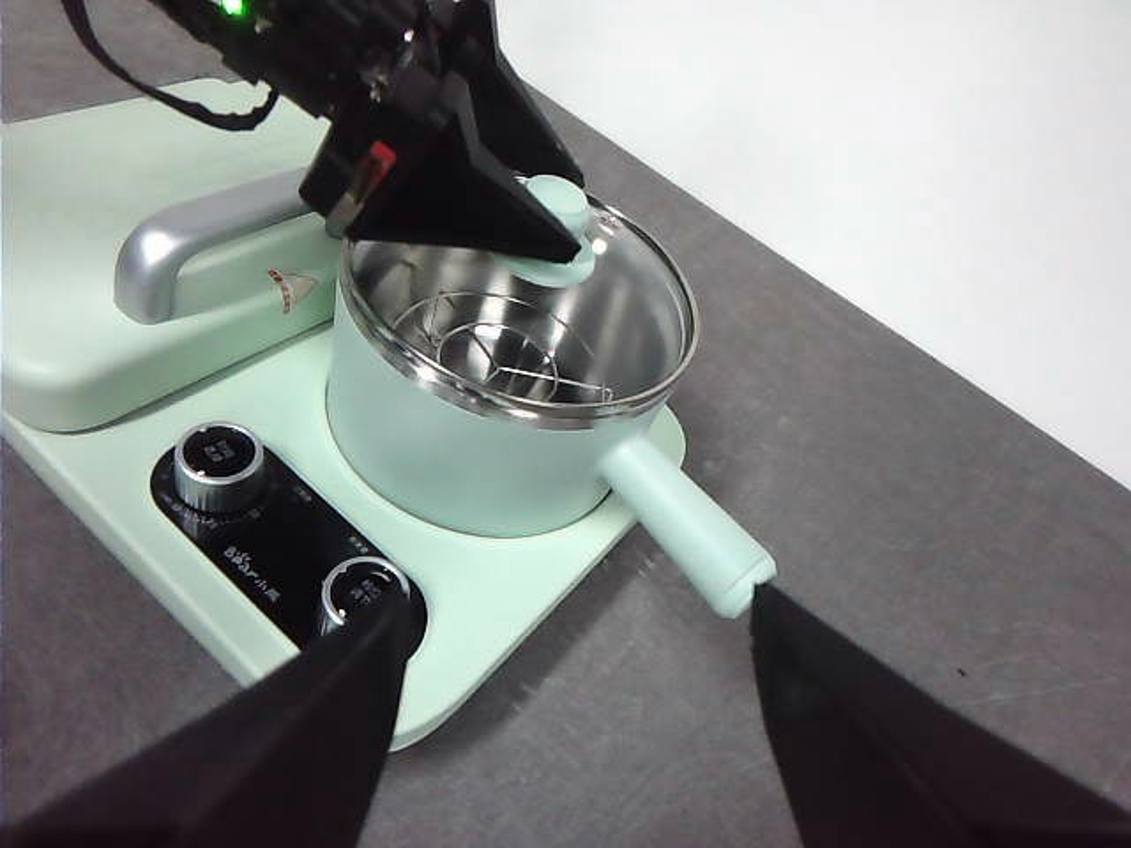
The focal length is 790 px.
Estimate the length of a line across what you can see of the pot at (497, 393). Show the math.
Real size ≈ 14.0 cm
Edge pixels: (368, 482), (670, 391)
Size in pixels = √((670 − 368)² + (482 − 391)²) = 315 px
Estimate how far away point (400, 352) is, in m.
0.30
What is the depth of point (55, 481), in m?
0.32
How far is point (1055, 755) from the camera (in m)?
0.45
